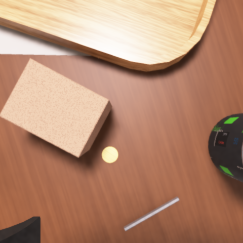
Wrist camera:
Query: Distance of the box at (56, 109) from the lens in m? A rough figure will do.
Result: I'd say 0.27m.
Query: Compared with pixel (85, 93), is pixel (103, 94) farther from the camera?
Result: Yes.
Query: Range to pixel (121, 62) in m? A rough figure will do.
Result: Approximately 0.34m.
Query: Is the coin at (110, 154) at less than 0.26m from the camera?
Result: No.
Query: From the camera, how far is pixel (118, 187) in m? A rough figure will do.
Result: About 0.36m.
